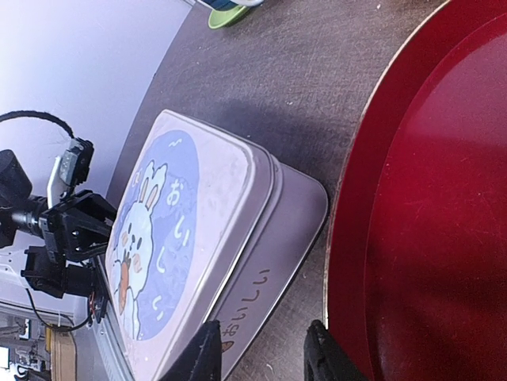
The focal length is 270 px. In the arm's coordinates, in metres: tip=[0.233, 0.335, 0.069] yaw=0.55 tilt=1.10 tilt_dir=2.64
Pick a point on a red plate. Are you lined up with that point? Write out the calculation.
Red plate: pixel (417, 261)
Spot straight below the gripper: (333, 324)
Gap right in the picture ≈ 0.049 m
Gap up in the picture ≈ 0.025 m
Picture right, in the arm's axes = (cos(yaw), sin(yaw)) = (cos(0.55), sin(0.55)) = (0.853, 0.523)
Picture up, in the arm's axes = (-sin(yaw), cos(yaw)) = (-0.523, 0.853)
Move = gap right × picture right + gap up × picture up = 0.049 × (0.853, 0.523) + 0.025 × (-0.523, 0.853) = (0.029, 0.047) m
Target = tip + move = (0.233, 0.335) + (0.029, 0.047) = (0.262, 0.382) m
Length of the move = √(0.029² + 0.047²) = 0.055 m
Lined up (within 0.02 m)? 0.055 ≥ 0.02, so no
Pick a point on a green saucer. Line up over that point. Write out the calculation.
Green saucer: pixel (219, 19)
Spot straight below the gripper: (333, 324)
Gap right in the picture ≈ -0.109 m
Gap up in the picture ≈ 0.414 m
Picture right, in the arm's axes = (cos(yaw), sin(yaw)) = (cos(0.55), sin(0.55)) = (0.853, 0.523)
Picture up, in the arm's axes = (-sin(yaw), cos(yaw)) = (-0.523, 0.853)
Move = gap right × picture right + gap up × picture up = -0.109 × (0.853, 0.523) + 0.414 × (-0.523, 0.853) = (-0.309, 0.296) m
Target = tip + move = (0.233, 0.335) + (-0.309, 0.296) = (-0.076, 0.631) m
Length of the move = √((-0.309)² + 0.296²) = 0.428 m
Lined up before the move (within 0.02 m)? 0.428 ≥ 0.02, so no
